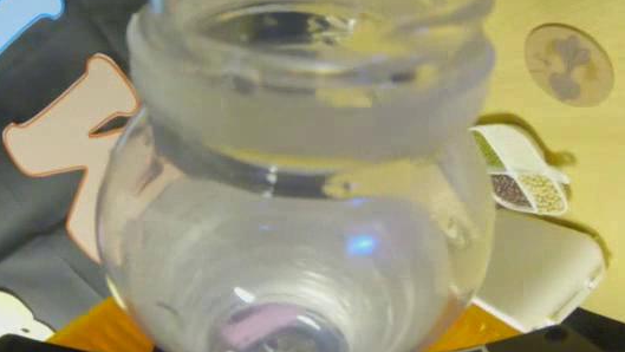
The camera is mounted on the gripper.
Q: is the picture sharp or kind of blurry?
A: it's fairly soft and blurry, without much crisp detail.
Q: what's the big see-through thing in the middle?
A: it's a clear, empty-looking jar with a rounded body and a wide neck.
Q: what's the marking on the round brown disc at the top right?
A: a darker plant-like design
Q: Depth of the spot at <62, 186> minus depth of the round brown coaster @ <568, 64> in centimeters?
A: 35.6 centimetres.
